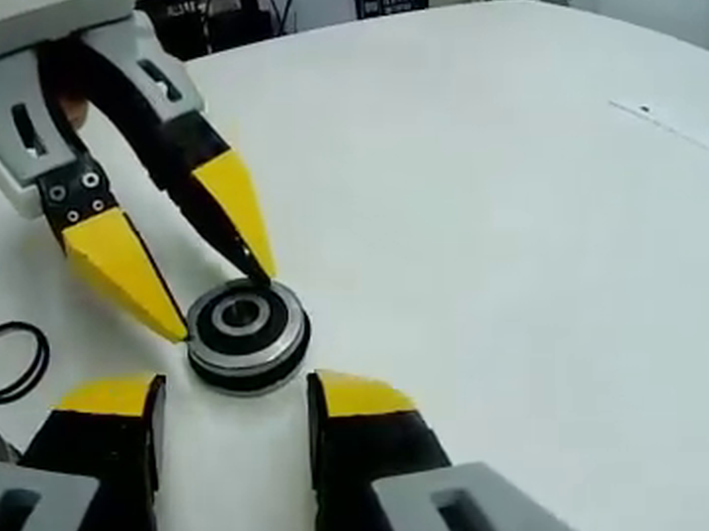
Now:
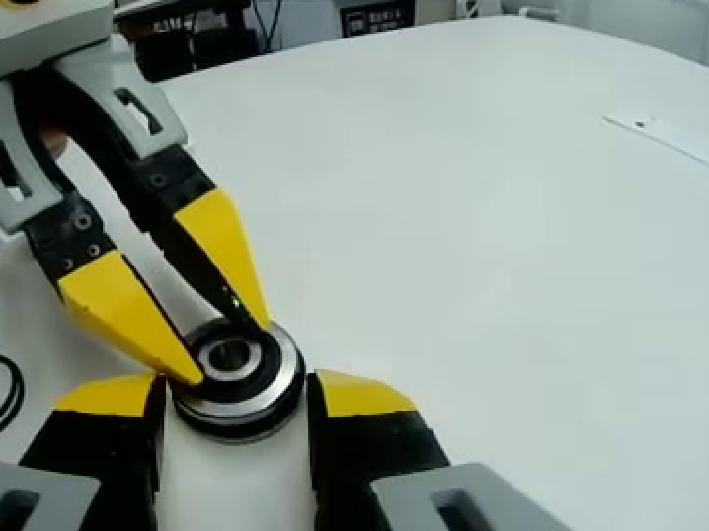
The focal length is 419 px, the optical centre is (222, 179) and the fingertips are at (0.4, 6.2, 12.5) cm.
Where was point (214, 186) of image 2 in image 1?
[228, 148]
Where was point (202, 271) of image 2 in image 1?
[215, 222]
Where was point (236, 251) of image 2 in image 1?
[247, 205]
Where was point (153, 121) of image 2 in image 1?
[173, 89]
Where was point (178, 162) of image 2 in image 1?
[196, 126]
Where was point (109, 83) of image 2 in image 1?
[133, 55]
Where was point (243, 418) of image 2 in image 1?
[250, 369]
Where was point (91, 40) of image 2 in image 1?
[117, 16]
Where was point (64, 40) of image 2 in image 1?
[92, 13]
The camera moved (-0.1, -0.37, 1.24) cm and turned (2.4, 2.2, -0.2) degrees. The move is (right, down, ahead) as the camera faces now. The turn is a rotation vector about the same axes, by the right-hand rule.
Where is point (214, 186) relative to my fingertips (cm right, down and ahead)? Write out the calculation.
In image 1: (228, 148)
Lens distortion: too large to triangulate
Depth ≈ 13.9 cm
Right of the camera = (x − centre x) × depth ÷ focal length = (214 − 222) × 13.9 ÷ 419 = -0.3 cm
Down from the camera = (y − centre y) × depth ÷ focal length = (186 − 179) × 13.9 ÷ 419 = 0.2 cm
Offset = (right, down, depth) − fingertips = (-0.3, 0.2, 13.9) − (0.4, 6.2, 12.5) = (-0.7, -6.0, 1.4) cm
Between the fingers? no
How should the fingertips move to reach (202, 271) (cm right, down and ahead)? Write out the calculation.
In image 1: (215, 222)
Lens distortion: too large to triangulate
Depth ≈ 13.4 cm
Right of the camera = (x − centre x) × depth ÷ focal length = (202 − 222) × 13.4 ÷ 419 = -0.6 cm
Down from the camera = (y − centre y) × depth ÷ focal length = (271 − 179) × 13.4 ÷ 419 = 2.9 cm
Offset = (right, down, depth) − fingertips = (-0.6, 2.9, 13.4) − (0.4, 6.2, 12.5) = (-1.0, -3.3, 0.9) cm
Between the fingers? no
